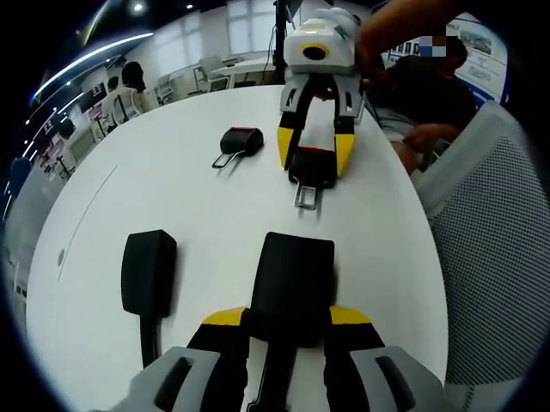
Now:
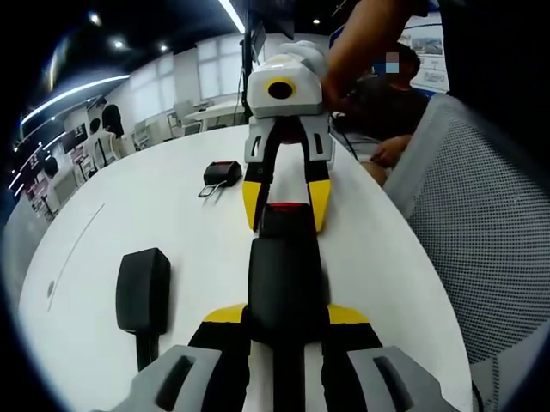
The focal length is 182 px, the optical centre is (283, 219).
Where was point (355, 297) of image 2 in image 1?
[360, 308]
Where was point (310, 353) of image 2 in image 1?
[304, 357]
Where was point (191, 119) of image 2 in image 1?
[218, 74]
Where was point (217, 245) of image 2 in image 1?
[228, 225]
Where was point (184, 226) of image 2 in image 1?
[195, 198]
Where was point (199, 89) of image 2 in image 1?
[229, 45]
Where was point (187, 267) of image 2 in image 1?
[194, 247]
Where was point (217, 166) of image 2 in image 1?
[237, 132]
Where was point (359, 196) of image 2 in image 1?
[388, 189]
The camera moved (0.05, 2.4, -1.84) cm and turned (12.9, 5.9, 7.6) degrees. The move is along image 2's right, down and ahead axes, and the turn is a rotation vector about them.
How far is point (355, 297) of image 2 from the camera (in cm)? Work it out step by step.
Same point in image 1: (360, 308)
Lens distortion: too large to triangulate
Estimated depth ≈ 12.2 cm
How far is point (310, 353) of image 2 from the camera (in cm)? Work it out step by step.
Same point in image 1: (304, 357)
Lens distortion: too large to triangulate
Estimated depth ≈ 9.4 cm
